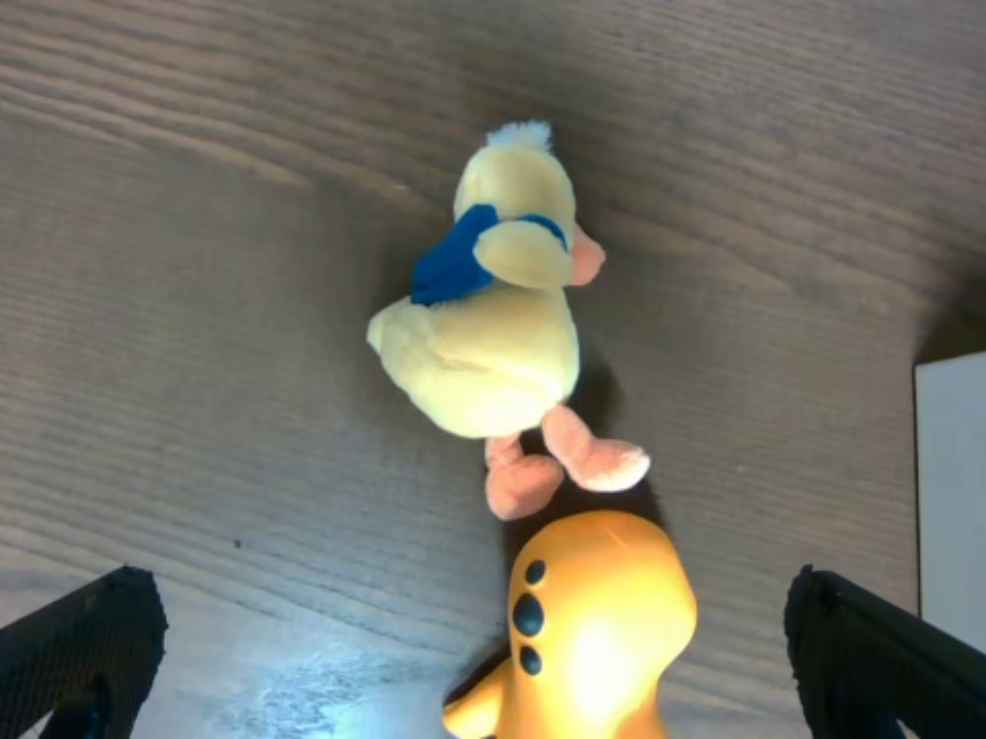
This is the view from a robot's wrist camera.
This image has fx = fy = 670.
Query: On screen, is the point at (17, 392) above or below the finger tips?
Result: The point at (17, 392) appears above the finger tips in the frame.
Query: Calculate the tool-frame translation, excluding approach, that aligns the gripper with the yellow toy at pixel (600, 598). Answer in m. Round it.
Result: Move the gripper 0.04 meters to the right and 0.09 meters down.
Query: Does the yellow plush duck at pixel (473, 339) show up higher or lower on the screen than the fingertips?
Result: In the image, the yellow plush duck at pixel (473, 339) appears higher than the fingertips.
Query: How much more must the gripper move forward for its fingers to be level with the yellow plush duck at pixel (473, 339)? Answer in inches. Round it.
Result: 5 inches more.
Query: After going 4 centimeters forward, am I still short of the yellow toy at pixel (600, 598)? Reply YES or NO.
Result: YES
